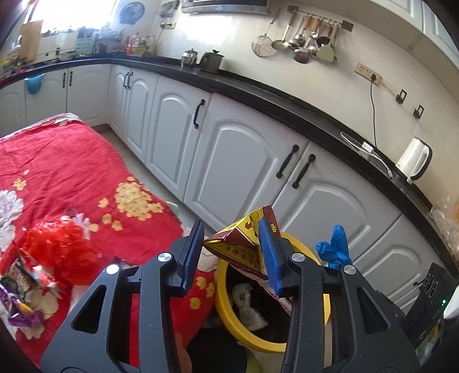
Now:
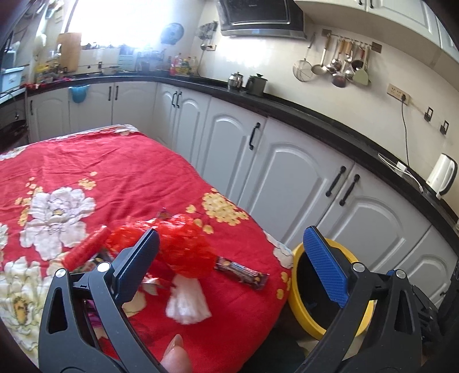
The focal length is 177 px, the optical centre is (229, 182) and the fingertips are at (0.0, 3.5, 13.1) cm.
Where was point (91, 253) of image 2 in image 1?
[14, 257]
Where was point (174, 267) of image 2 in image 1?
[63, 273]
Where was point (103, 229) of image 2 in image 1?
[23, 232]
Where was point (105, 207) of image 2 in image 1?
[29, 207]
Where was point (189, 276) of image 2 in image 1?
[74, 282]
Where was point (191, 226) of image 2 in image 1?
[67, 231]
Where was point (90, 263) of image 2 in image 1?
[13, 267]
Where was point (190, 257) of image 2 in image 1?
[69, 264]
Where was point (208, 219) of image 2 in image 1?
[118, 213]
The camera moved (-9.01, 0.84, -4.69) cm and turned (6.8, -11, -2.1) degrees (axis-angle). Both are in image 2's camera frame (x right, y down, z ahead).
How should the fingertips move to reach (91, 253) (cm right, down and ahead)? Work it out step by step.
Match in image 1: (14, 257)
Lens distortion: too large to triangulate
Depth by eye ≈ 15.6 cm
Right of the camera ≈ -17.1 cm
Down from the camera ≈ 8.8 cm
Offset = (right, down, depth) − fingertips = (-17.1, 8.8, 15.6) − (0.0, 3.5, 13.1) = (-17.1, 5.3, 2.5) cm
Is that point where the fingertips would close? no
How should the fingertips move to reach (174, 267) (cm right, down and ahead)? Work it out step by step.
Match in image 1: (63, 273)
Lens distortion: too large to triangulate
Depth by eye ≈ 16.0 cm
Right of the camera ≈ -5.6 cm
Down from the camera ≈ 8.7 cm
Offset = (right, down, depth) − fingertips = (-5.6, 8.7, 16.0) − (0.0, 3.5, 13.1) = (-5.6, 5.2, 2.9) cm
Is that point where the fingertips would close? no
